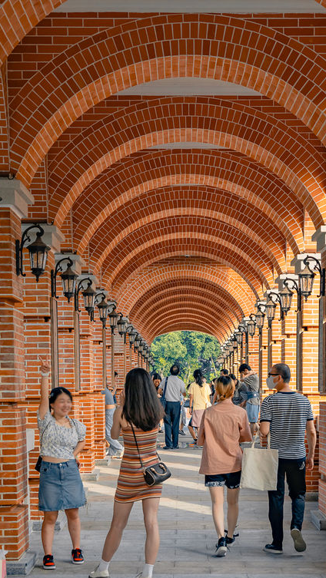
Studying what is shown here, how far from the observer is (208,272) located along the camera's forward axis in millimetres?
26451

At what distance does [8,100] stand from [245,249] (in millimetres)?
12267

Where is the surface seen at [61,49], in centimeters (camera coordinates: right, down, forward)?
(-96, -228, 843)

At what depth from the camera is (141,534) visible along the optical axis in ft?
30.5

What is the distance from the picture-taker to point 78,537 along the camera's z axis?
307 inches

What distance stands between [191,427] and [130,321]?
609 inches

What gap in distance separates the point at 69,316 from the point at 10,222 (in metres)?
4.66

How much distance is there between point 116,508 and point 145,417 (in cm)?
73

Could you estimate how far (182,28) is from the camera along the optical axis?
881 centimetres

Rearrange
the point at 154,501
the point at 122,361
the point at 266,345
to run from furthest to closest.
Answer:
the point at 122,361, the point at 266,345, the point at 154,501

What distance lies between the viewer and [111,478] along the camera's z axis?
1449 cm

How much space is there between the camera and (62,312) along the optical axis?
12.3 m

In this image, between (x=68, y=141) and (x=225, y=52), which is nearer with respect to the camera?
(x=225, y=52)

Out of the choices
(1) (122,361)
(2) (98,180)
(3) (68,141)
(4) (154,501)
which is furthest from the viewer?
(1) (122,361)

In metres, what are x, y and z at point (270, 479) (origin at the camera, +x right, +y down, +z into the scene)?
(0.96, 1.71, 7.94)

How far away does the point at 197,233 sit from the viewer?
67.3ft

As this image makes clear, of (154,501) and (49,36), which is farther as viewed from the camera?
(49,36)

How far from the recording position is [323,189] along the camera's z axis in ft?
34.9

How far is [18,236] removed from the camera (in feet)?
26.8

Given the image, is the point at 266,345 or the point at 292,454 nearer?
the point at 292,454

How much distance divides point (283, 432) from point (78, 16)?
4412 millimetres

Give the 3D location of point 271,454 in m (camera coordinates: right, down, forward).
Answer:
(0.97, 1.48, 7.92)

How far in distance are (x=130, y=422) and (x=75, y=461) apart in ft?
3.63
